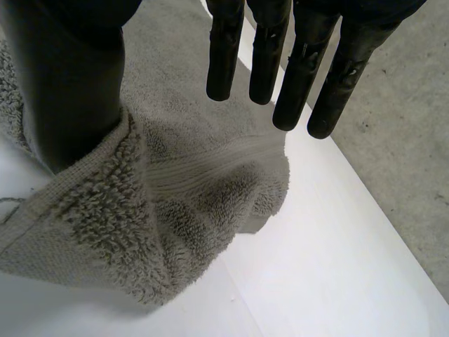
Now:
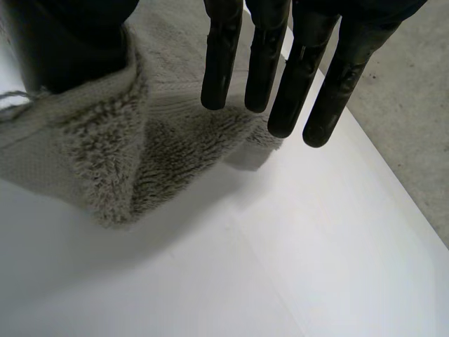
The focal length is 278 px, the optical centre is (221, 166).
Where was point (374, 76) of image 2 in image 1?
[367, 125]
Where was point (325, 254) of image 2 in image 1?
[322, 317]
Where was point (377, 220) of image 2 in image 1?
[372, 272]
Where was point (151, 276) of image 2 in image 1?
out of view
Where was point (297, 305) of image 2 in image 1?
out of view
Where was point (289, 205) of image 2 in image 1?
[289, 268]
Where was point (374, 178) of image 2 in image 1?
[369, 226]
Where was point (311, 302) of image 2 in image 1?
out of view
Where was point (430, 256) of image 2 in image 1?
[424, 306]
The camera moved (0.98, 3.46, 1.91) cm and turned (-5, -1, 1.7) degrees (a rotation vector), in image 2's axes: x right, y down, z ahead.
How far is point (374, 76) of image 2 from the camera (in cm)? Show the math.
Match in image 1: (367, 125)
Lens distortion: small
Corrected for the turn = (367, 125) rotated by (5, 1, -1.7) degrees = (374, 95)
Parallax in y = 95 − 76 = 19 px
Pixels from centre = 95 − 166 = -71 px
Depth = (focal length × move down − pixels from centre × move ahead) ÷ parallax = (278 × 3.46 − (-71) × 1.91) ÷ 19 = (961.88 − (-135.61)) ÷ 19 = 1097.49 ÷ 19 = 57.8 cm
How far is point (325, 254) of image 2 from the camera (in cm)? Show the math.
Match in image 1: (322, 317)
Lens distortion: small
Corrected for the turn = (322, 317) rotated by (5, 1, -1.7) degrees = (327, 285)
Parallax in y = 285 − 254 = 31 px
Pixels from centre = 285 − 166 = 119 px
Depth = (focal length × move down − pixels from centre × move ahead) ÷ parallax = (278 × 3.46 − 119 × 1.91) ÷ 31 = (961.88 − 227.29) ÷ 31 = 734.59 ÷ 31 = 23.7 cm
